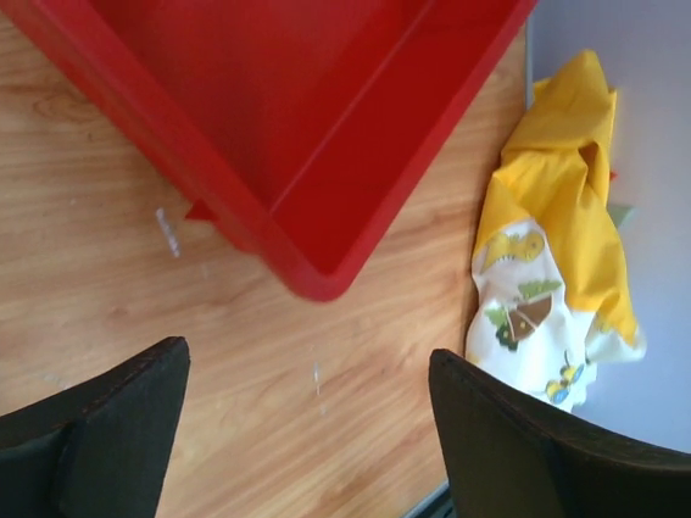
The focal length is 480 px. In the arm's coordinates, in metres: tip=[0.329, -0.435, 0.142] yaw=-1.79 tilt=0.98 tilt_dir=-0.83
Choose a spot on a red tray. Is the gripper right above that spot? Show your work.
Red tray: pixel (296, 116)
Where the gripper would land: (148, 307)
Error right in the picture ≈ 0.089 m
Error up in the picture ≈ 0.109 m
Picture right, in the arm's axes = (cos(yaw), sin(yaw)) = (cos(-1.79), sin(-1.79)) = (-0.217, -0.976)
Picture up, in the arm's axes = (-sin(yaw), cos(yaw)) = (0.976, -0.217)
Move = error right × picture right + error up × picture up = 0.089 × (-0.217, -0.976) + 0.109 × (0.976, -0.217) = (0.087, -0.111) m
Target = tip + move = (0.329, -0.435) + (0.087, -0.111) = (0.416, -0.546) m
Length of the move = √(0.087² + (-0.111)²) = 0.141 m
Lined up (within 0.02 m)? 0.141 ≥ 0.02, so no
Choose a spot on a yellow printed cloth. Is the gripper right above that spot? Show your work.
Yellow printed cloth: pixel (553, 316)
Where the gripper would land: (148, 307)
Error right in the picture ≈ 0.319 m
Error up in the picture ≈ -0.024 m
Picture right, in the arm's axes = (cos(yaw), sin(yaw)) = (cos(-1.79), sin(-1.79)) = (-0.217, -0.976)
Picture up, in the arm's axes = (-sin(yaw), cos(yaw)) = (0.976, -0.217)
Move = error right × picture right + error up × picture up = 0.319 × (-0.217, -0.976) + (-0.024) × (0.976, -0.217) = (-0.093, -0.306) m
Target = tip + move = (0.329, -0.435) + (-0.093, -0.306) = (0.236, -0.741) m
Length of the move = √((-0.093)² + (-0.306)²) = 0.320 m
Lined up (within 0.02 m)? 0.320 ≥ 0.02, so no
